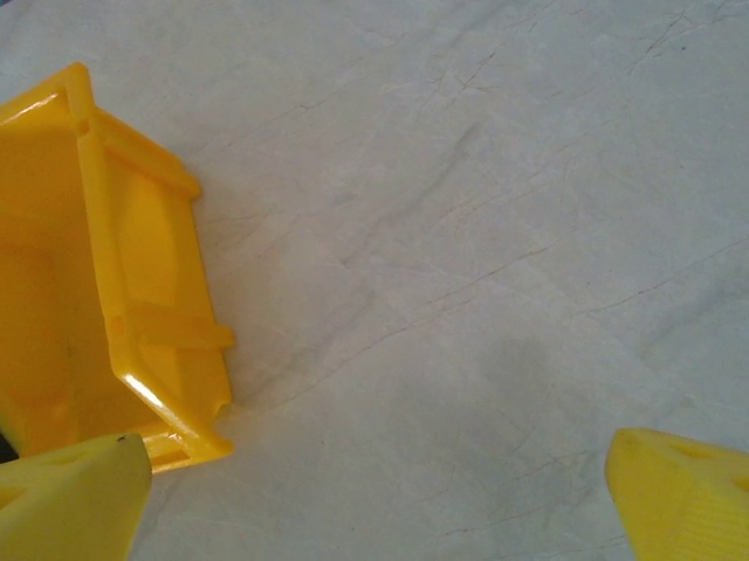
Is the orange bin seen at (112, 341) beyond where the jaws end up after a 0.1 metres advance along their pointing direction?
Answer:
No
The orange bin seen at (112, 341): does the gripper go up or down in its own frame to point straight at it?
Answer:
down
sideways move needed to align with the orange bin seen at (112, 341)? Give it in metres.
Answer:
left by 0.10
